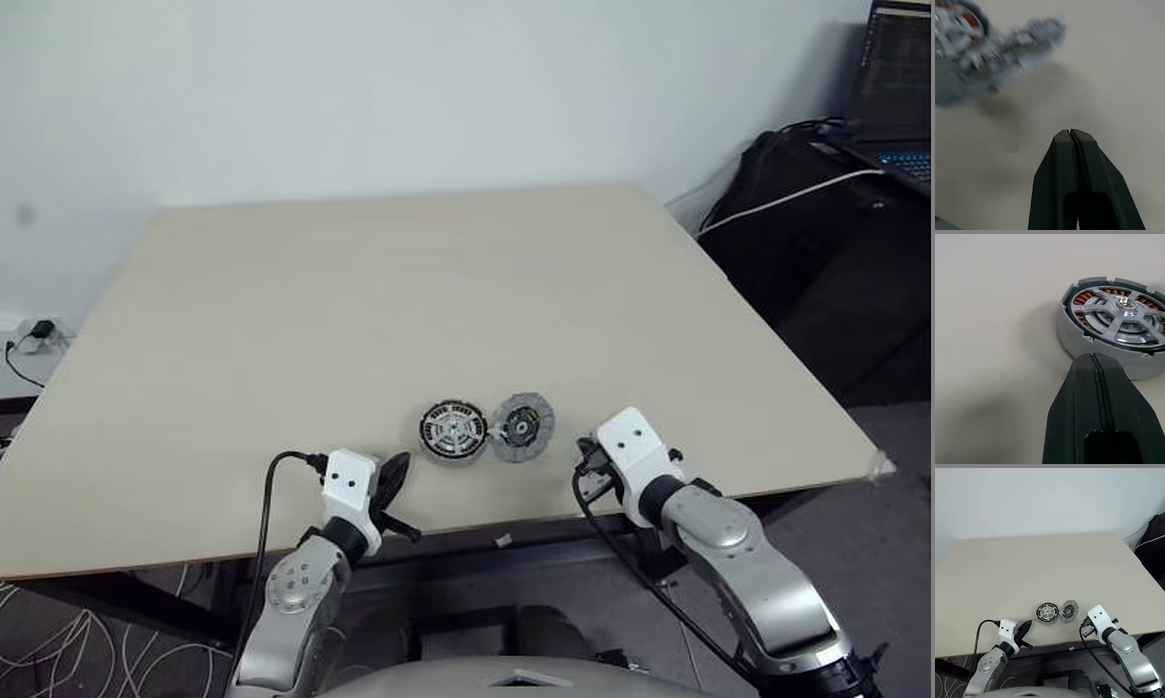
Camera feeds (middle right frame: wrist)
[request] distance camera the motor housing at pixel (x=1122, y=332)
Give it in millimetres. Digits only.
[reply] 151
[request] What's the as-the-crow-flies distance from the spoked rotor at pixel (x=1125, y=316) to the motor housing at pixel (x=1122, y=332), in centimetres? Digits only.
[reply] 1.6
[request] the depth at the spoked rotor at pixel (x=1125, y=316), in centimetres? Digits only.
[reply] 15.9
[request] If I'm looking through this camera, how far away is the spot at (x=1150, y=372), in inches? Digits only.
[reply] 6.0
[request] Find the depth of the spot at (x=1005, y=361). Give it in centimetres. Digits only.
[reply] 15.3
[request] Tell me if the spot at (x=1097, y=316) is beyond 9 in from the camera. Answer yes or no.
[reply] No
